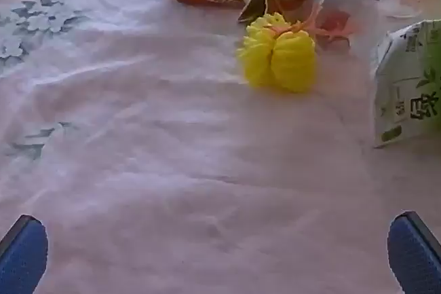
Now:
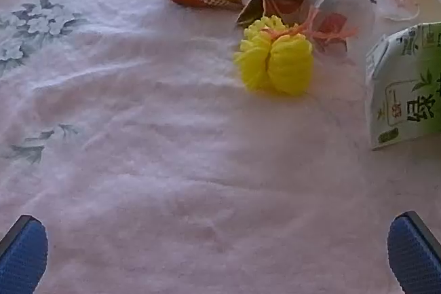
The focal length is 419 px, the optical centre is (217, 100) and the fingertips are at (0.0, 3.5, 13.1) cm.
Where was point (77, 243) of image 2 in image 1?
[78, 241]
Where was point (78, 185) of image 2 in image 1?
[80, 183]
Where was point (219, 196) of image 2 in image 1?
[224, 194]
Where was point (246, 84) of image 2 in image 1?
[249, 81]
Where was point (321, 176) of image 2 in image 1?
[327, 173]
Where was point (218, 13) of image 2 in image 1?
[221, 10]
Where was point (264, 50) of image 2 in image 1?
[267, 47]
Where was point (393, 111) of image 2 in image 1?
[396, 109]
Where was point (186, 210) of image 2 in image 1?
[191, 208]
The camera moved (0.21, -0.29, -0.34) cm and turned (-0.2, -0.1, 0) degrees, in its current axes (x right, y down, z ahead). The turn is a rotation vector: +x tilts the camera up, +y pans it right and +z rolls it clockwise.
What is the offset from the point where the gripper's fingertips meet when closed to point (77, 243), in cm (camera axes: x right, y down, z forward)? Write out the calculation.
In image 1: (78, 241)
Lens distortion: too large to triangulate
Depth ≈ 19.9 cm
Right of the camera ≈ -7.3 cm
Down from the camera ≈ 7.4 cm
From the fingertips = (right, down, depth) − fingertips = (-7.3, 7.4, 19.9) − (0.0, 3.5, 13.1) = (-7.3, 3.9, 6.8) cm
Between the fingers? no
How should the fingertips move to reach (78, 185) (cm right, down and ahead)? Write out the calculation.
In image 1: (80, 183)
Lens distortion: small
Corrected for the turn = (80, 183) rotated by (0.2, 0.1, 0) degrees = (81, 181)
Shift in y = 181 − 185 = -4 px, too small to triangulate
Depth ≈ 22.4 cm
Right of the camera ≈ -7.9 cm
Down from the camera ≈ 4.8 cm
From the fingertips = (right, down, depth) − fingertips = (-7.9, 4.8, 22.4) − (0.0, 3.5, 13.1) = (-7.9, 1.3, 9.3) cm
Between the fingers? no
